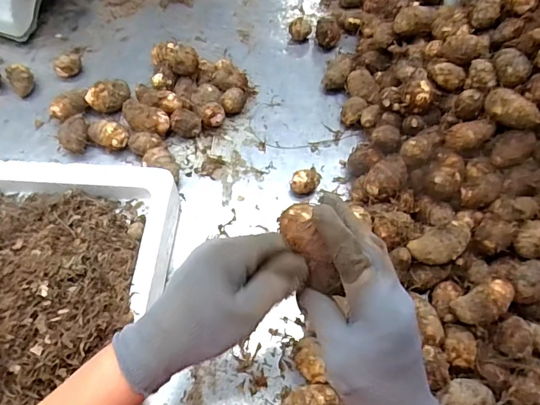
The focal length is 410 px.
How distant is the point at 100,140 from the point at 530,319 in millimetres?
623

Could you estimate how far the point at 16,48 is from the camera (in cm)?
76.2

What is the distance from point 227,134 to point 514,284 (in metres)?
0.450

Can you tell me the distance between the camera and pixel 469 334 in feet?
1.560

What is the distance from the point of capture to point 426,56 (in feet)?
2.113

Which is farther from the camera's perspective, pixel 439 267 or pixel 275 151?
pixel 275 151

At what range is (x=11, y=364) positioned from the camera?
15.30 inches

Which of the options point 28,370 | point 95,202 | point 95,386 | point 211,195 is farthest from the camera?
point 211,195

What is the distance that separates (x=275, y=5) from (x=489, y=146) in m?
0.530

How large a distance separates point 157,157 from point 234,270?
351 millimetres

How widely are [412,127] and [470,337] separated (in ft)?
0.960

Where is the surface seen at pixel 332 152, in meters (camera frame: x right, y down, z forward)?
(0.100, -0.080, 0.654)

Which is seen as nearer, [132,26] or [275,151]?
[275,151]

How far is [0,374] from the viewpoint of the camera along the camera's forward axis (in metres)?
0.391

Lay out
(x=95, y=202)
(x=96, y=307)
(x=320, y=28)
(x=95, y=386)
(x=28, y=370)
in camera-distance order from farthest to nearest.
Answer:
(x=320, y=28) > (x=95, y=202) > (x=96, y=307) > (x=28, y=370) > (x=95, y=386)

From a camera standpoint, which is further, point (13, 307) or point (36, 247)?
point (36, 247)

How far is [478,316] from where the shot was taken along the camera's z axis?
46.0cm

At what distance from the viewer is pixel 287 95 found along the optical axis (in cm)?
71.5

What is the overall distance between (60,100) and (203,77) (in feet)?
0.738

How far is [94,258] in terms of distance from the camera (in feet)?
1.515

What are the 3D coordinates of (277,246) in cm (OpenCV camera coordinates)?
(0.5, 3.0, 28.1)

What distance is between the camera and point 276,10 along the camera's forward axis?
84.0cm

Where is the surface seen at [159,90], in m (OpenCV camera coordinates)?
(-0.172, -0.175, 0.638)
